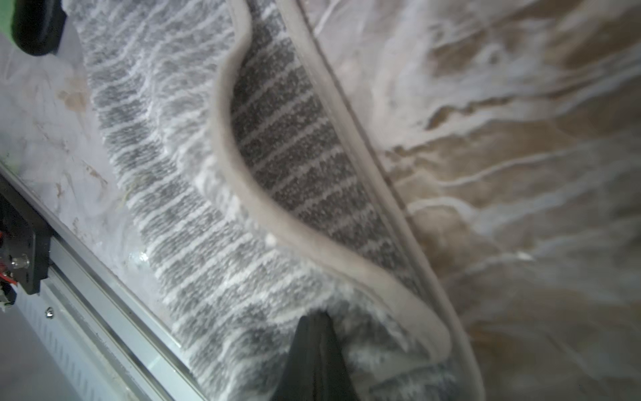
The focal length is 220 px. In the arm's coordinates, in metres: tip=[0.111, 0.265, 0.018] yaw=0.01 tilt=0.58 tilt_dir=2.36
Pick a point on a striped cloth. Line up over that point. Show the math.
Striped cloth: pixel (239, 286)
Spot straight below the gripper: (321, 320)
Offset right in the picture ≈ -0.033 m
Offset up in the picture ≈ 0.014 m
Picture right, in the arm's axes = (cos(yaw), sin(yaw)) = (cos(0.01), sin(0.01)) = (1.000, 0.010)
Picture up, in the arm's axes = (-sin(yaw), cos(yaw)) = (-0.010, 1.000)
Move = offset right × picture right + offset up × picture up = -0.033 × (1.000, 0.010) + 0.014 × (-0.010, 1.000) = (-0.033, 0.014) m
Goal = tip + move = (0.111, 0.265) + (-0.033, 0.014) = (0.078, 0.279) m
Distance to move = √((-0.033)² + 0.014²) = 0.036 m
Lined up before moving (within 0.02 m)? 0.036 ≥ 0.02, so no
